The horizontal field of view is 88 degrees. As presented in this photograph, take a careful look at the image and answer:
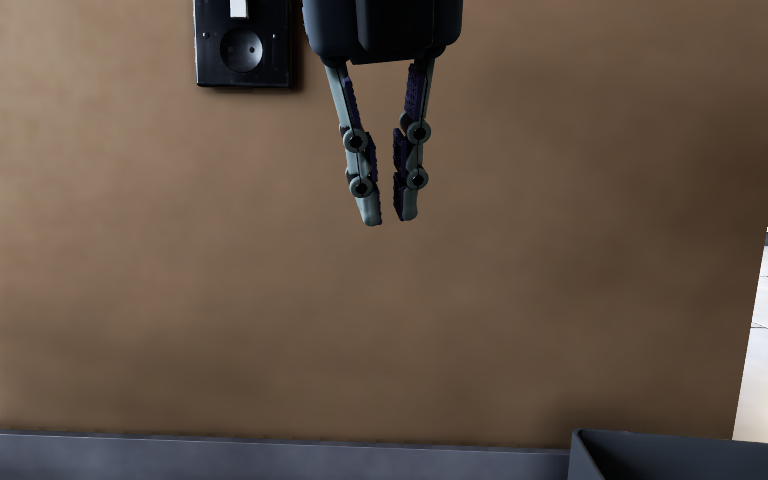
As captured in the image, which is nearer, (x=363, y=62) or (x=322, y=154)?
(x=363, y=62)

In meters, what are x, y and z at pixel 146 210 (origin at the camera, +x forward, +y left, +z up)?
(0.387, 0.229, 0.028)

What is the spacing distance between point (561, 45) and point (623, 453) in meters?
0.372

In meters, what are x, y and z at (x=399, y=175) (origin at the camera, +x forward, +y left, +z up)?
(0.277, -0.011, 0.045)

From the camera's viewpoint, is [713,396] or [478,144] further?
[713,396]

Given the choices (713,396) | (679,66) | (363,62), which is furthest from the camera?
(713,396)

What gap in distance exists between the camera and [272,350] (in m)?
0.405

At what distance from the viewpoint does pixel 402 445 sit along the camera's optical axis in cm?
41.3

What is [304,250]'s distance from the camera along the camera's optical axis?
38.9 centimetres

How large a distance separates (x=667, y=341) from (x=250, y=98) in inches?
18.30

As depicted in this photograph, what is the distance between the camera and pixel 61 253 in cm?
39.5

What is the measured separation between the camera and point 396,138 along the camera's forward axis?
25.4cm

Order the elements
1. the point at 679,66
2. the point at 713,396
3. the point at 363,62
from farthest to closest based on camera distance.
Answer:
the point at 713,396 > the point at 679,66 > the point at 363,62

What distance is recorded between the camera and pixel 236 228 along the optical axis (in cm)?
38.8

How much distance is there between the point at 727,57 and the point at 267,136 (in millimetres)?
419

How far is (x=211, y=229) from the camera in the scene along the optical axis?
15.29 inches

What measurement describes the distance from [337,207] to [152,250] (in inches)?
7.37

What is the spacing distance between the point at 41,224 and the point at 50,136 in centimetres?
8.6

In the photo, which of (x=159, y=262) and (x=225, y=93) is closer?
(x=225, y=93)

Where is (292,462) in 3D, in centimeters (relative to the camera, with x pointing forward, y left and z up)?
(41.3, 9.4, -23.0)

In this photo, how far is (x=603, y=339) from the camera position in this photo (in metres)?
0.396

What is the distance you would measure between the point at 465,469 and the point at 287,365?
211 mm

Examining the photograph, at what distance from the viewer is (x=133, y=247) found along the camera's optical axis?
39.3cm
